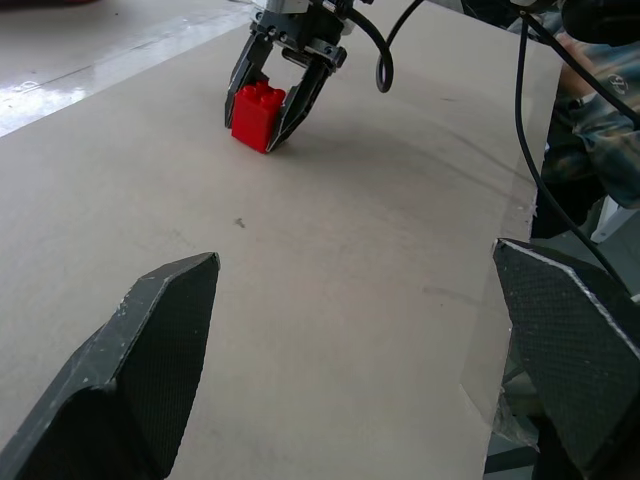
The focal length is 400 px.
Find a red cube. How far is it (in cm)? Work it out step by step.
Location: (258, 115)
Edge pixels: (244, 143), (265, 81)
Apparent span = √((265 − 244)² + (143 − 81)²) = 65 px
Real span ≈ 4.8 cm
Distance = focal length × real span ÷ apparent span = 400 × 4.8 ÷ 65 = 29.5 cm
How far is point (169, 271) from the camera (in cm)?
8.2
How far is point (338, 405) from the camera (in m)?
0.184
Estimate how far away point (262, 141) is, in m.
0.294
